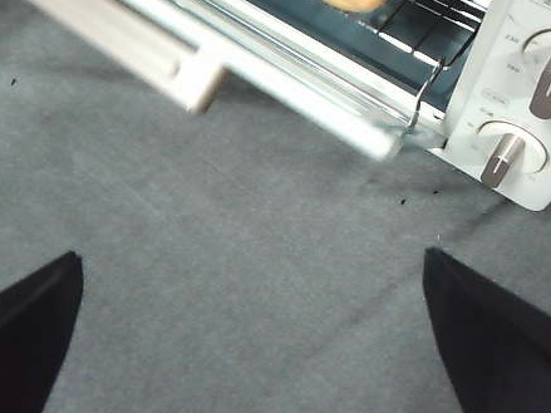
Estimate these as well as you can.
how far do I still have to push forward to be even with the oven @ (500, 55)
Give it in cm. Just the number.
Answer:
14.9
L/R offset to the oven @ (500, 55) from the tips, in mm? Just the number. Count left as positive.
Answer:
-112
